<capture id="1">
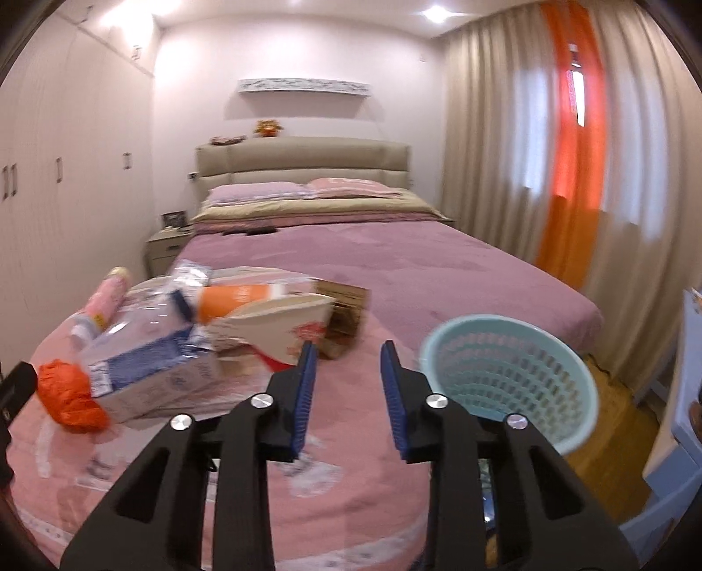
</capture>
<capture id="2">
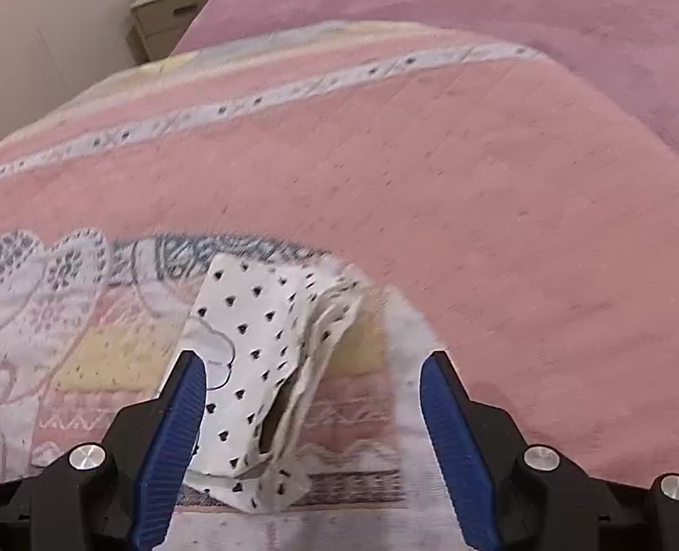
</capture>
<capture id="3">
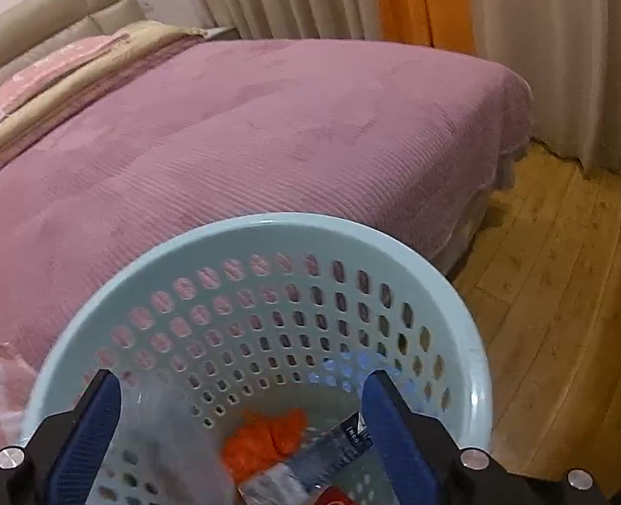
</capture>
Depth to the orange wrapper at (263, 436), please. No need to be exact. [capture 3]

The camera is 36 centimeters from the orange wrapper at (263, 436).

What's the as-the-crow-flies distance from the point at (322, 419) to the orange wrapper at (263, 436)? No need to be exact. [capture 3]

Looks like 6 centimeters.

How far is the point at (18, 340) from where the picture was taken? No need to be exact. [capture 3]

49 centimeters from the camera.

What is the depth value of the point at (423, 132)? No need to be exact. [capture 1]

Roughly 237 centimeters from the viewpoint.

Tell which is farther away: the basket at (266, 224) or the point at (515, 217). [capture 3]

The point at (515, 217).

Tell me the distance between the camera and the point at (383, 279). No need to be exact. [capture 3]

It's 25 centimeters away.

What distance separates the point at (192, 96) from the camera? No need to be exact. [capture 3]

Maybe 103 centimeters.

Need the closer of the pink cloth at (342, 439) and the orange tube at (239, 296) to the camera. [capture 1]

The pink cloth is closer.

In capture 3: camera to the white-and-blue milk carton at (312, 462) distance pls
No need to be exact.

Roughly 33 centimeters from the viewpoint.

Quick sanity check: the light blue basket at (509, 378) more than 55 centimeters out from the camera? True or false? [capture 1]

false

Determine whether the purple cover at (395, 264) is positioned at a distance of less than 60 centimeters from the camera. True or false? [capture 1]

false

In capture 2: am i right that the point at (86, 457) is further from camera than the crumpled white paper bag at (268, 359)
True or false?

false

